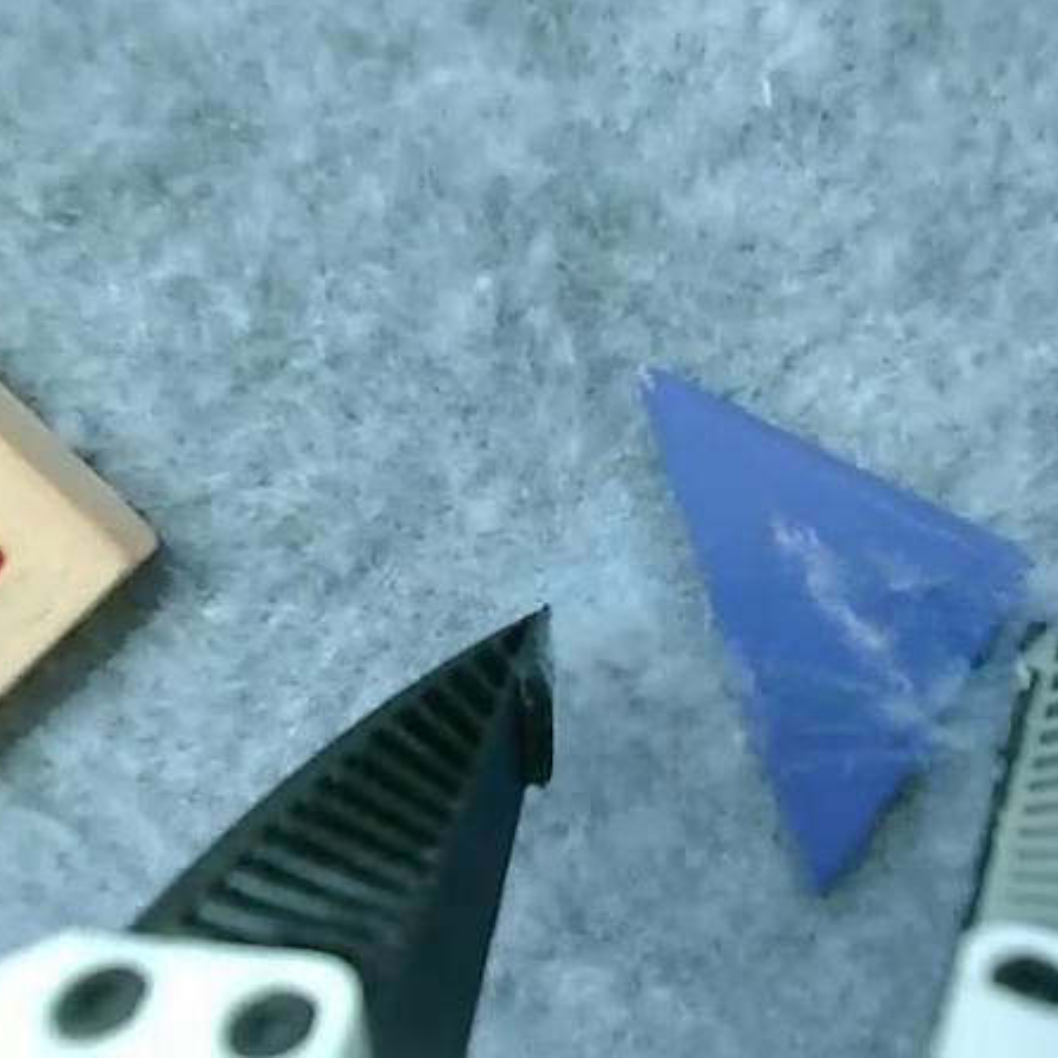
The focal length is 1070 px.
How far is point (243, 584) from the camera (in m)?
0.128
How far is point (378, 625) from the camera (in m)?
0.129
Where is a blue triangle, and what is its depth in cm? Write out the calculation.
Pixel: (838, 606)
Opposite edges: (724, 636), (1007, 541)
Size in the image = sqrt((1007 - 724)**2 + (636 - 541)**2) = 299 px
True size ~ 3.5 cm
Distance = focal length * true size / size in the image = 1070 * 3.5 / 299 = 12.5 cm
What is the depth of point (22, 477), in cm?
11.7
